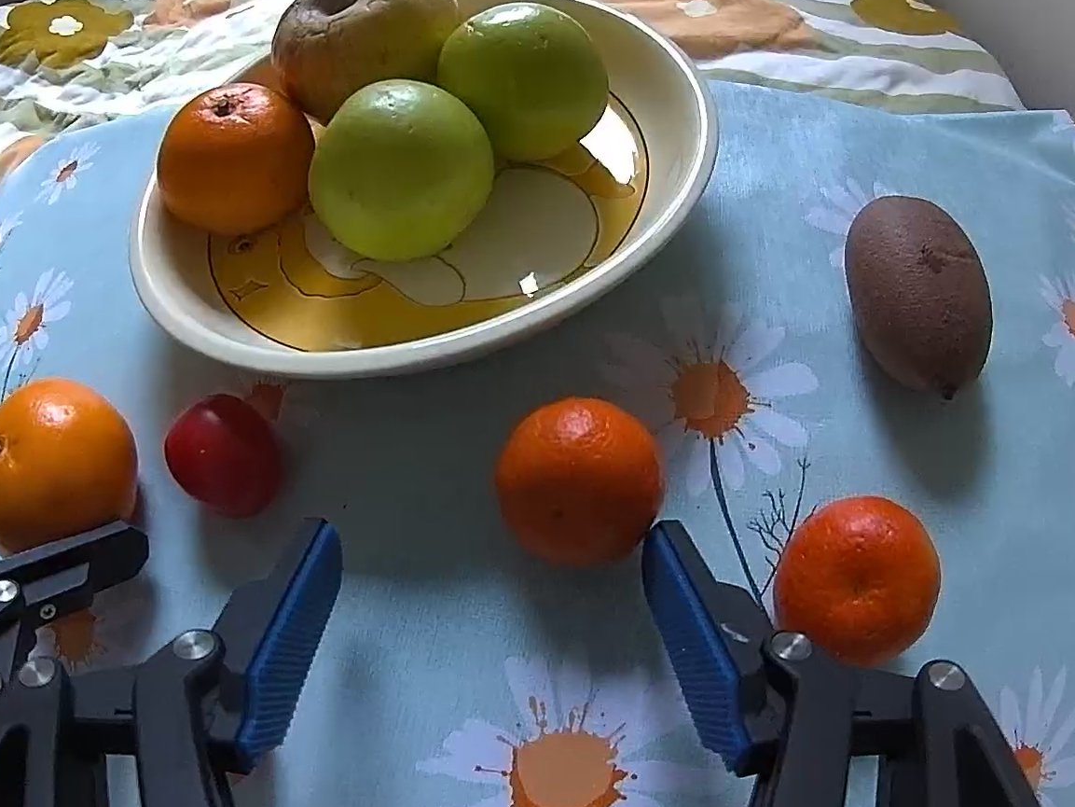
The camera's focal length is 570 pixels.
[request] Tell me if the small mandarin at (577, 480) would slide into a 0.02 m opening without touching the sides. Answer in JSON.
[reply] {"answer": false}
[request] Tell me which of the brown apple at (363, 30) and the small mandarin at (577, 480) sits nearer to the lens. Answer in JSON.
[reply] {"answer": "small mandarin"}
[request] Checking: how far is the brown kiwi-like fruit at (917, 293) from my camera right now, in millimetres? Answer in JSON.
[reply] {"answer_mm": 115}
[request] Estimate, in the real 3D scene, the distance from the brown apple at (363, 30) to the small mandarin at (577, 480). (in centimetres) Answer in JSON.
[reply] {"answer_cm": 15.2}
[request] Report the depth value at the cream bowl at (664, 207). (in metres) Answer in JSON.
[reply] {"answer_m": 0.136}
